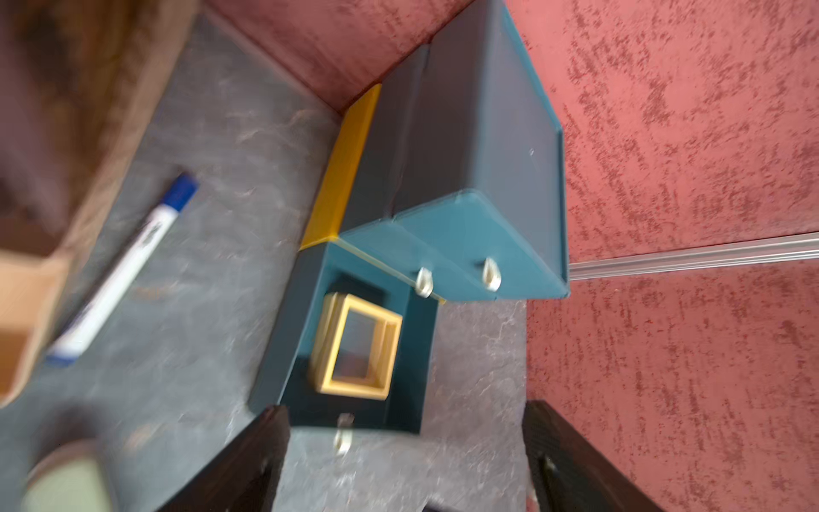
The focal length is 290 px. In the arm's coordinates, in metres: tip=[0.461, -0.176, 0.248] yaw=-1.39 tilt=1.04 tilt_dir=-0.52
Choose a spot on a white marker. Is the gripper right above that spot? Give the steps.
White marker: pixel (86, 324)
Spot straight below the gripper: (205, 365)
Error right in the image ≈ -0.076 m
Error up in the image ≈ 0.030 m
Image right, in the arm's axes = (cos(yaw), sin(yaw)) = (cos(-1.39), sin(-1.39)) = (0.180, -0.984)
Image up, in the arm's axes = (-sin(yaw), cos(yaw)) = (0.984, 0.180)
Move = error right * image right + error up * image up = -0.076 * (0.180, -0.984) + 0.030 * (0.984, 0.180) = (0.016, 0.080) m
Goal = tip + move = (0.461, -0.176) + (0.016, 0.080) = (0.477, -0.096) m
Length of the move = sqrt(0.016^2 + 0.080^2) = 0.082 m
Lined up (within 0.02 m)? 0.082 >= 0.02, so no
